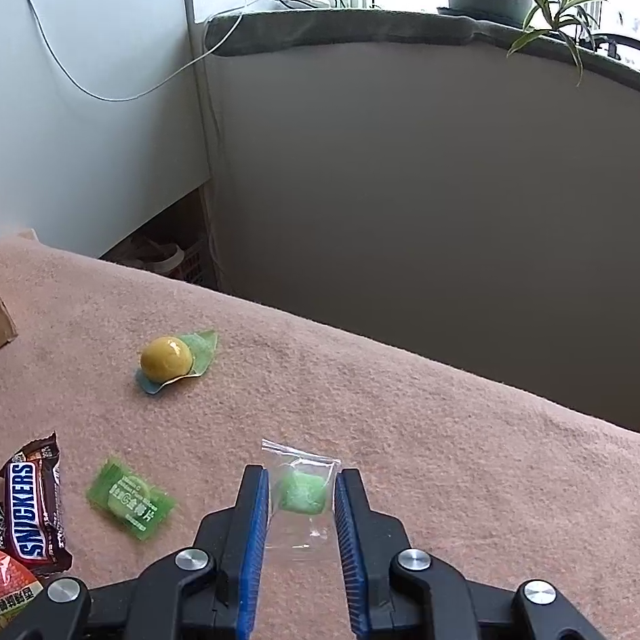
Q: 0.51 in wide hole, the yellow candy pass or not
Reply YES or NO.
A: NO.
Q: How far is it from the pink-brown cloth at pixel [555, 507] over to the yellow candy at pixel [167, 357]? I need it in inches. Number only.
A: 8.4
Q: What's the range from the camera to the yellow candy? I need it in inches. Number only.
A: 8.6
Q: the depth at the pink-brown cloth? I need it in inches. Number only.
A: 6.4
